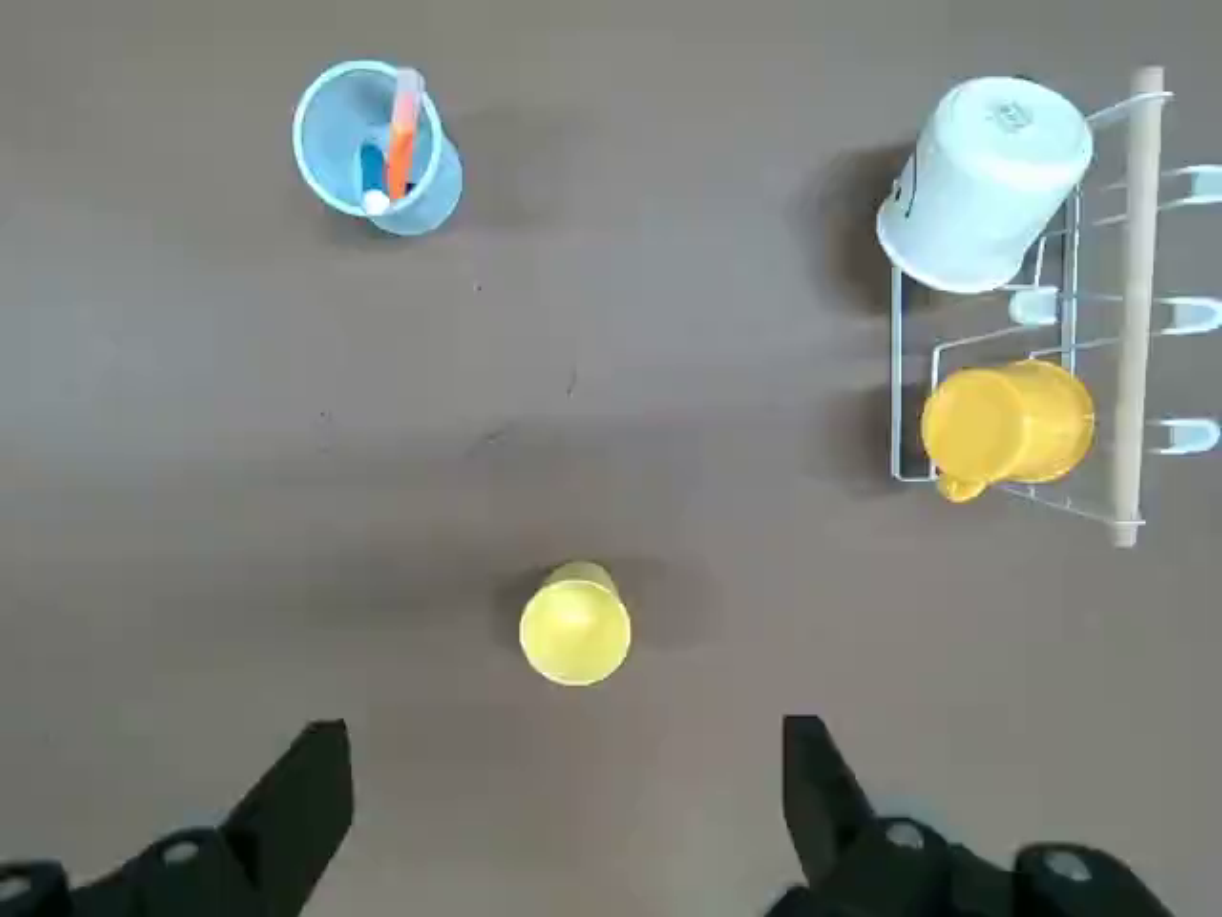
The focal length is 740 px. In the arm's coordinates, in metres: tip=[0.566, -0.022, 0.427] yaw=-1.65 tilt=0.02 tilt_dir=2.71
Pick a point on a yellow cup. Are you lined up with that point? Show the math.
Yellow cup: at (1016, 421)
Where the gripper would land: (608, 458)
Gap right in the picture ~ 0.228 m
Gap up in the picture ~ 0.040 m
Picture right, in the arm's axes = (cos(yaw), sin(yaw)) = (cos(-1.65), sin(-1.65)) = (-0.079, -0.997)
Picture up, in the arm's axes = (-sin(yaw), cos(yaw)) = (0.997, -0.079)
Move = gap right * picture right + gap up * picture up = 0.228 * (-0.079, -0.997) + 0.040 * (0.997, -0.079) = (0.022, -0.230) m
Goal = tip + move = (0.566, -0.022) + (0.022, -0.230) = (0.588, -0.252) m
Distance to move = sqrt(0.022**2 + (-0.230)**2) = 0.231 m
Lined up (within 0.02 m)? 0.231 >= 0.02, so no
